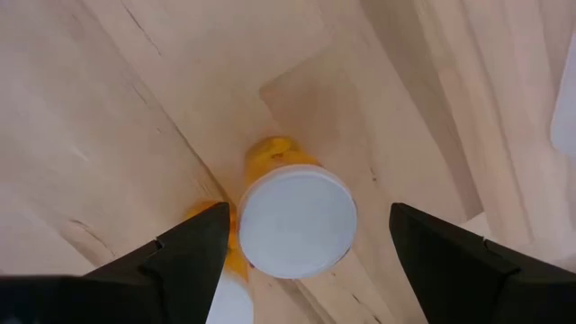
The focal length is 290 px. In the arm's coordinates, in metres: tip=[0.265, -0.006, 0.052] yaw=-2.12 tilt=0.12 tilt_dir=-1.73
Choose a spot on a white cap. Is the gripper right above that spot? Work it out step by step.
White cap: pixel (297, 205)
Spot straight below the gripper: (314, 212)
Error right in the image: about -0.007 m
Error up in the image: about 0.005 m
Image right, in the arm's axes = (cos(yaw), sin(yaw)) = (cos(-2.12), sin(-2.12)) = (-0.522, -0.853)
Image up, in the arm's axes = (-sin(yaw), cos(yaw)) = (0.853, -0.522)
Move = error right * image right + error up * image up = -0.007 * (-0.522, -0.853) + 0.005 * (0.853, -0.522) = (0.008, 0.003) m
Goal = tip + move = (0.265, -0.006) + (0.008, 0.003) = (0.273, -0.003) m
Distance to move = sqrt(0.008^2 + 0.003^2) = 0.009 m
Lined up (within 0.02 m)? 0.009 < 0.02, so yes
